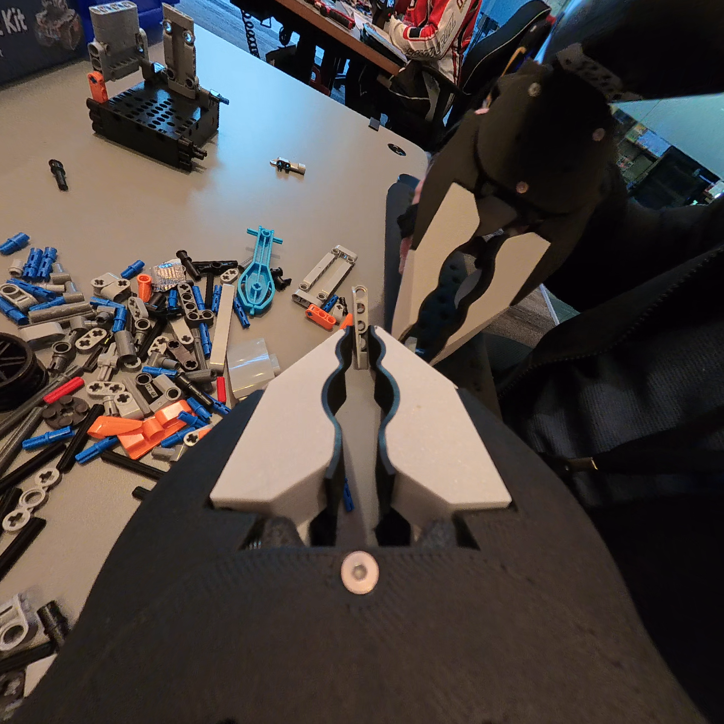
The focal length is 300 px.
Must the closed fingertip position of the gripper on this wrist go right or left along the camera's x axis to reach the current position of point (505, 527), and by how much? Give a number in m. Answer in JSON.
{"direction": "right", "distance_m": 0.028}

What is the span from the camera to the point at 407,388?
9.5 cm

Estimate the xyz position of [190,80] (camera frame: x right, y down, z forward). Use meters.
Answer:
(-0.159, -0.262, 0.283)

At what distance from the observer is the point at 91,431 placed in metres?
0.14

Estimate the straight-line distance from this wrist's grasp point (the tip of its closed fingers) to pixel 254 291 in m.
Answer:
0.11

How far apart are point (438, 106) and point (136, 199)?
1.83 meters

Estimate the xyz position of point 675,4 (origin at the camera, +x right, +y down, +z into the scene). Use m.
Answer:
(0.083, -0.094, 0.080)

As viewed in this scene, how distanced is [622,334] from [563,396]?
62mm

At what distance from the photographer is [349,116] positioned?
1.703ft

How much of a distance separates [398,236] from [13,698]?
381 mm

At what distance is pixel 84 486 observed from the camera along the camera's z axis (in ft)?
0.43

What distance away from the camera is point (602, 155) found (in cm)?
15.8

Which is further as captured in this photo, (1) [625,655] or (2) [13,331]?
(2) [13,331]

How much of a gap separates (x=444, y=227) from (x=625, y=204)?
225mm

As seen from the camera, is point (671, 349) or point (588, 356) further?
point (588, 356)

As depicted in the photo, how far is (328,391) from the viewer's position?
0.311 feet

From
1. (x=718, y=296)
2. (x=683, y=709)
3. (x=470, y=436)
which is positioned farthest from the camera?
(x=718, y=296)

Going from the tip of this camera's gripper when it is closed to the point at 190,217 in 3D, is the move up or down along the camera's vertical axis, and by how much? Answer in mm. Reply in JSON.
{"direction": "up", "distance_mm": 100}

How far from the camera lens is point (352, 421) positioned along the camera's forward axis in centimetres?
20.2

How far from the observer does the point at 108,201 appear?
0.22m

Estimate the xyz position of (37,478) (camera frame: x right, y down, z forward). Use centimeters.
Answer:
(-13.4, 4.8, 12.5)

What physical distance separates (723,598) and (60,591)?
0.27 meters

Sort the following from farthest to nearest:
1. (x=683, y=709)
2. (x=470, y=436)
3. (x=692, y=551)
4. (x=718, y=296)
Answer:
1. (x=718, y=296)
2. (x=692, y=551)
3. (x=470, y=436)
4. (x=683, y=709)

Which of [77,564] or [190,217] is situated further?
[190,217]

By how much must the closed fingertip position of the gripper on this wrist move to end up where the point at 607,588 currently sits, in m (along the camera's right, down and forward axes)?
(0.041, 0.053, -0.101)

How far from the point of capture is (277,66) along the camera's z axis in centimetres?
166.7

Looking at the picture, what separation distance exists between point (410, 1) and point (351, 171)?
1975mm
